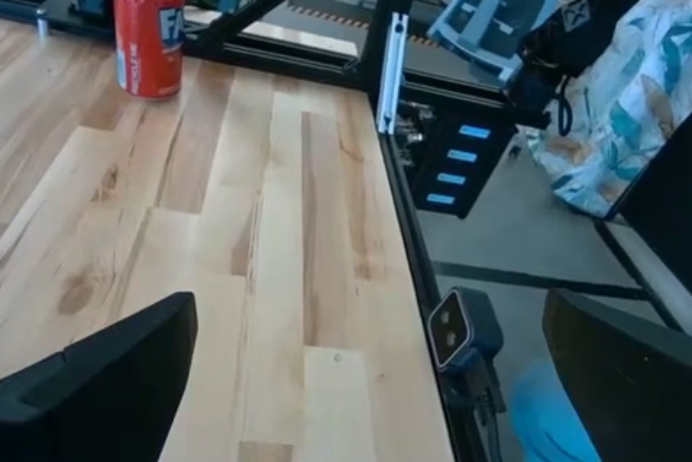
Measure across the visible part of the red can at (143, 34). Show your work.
Real span ≈ 6.5 cm
Endpoints: (116, 34), (183, 34)
Apparent span = 183 - 116 = 67 px
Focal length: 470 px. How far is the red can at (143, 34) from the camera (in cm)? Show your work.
Distance = focal length × real span / apparent span = 470 × 6.5 / 67 = 45.6 cm
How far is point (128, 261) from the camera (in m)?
0.35
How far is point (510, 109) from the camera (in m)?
0.71
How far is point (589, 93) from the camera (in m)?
2.33
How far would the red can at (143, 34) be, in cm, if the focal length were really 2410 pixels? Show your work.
Distance = focal length × real span / apparent span = 2410 × 6.5 / 67 = 233.8 cm
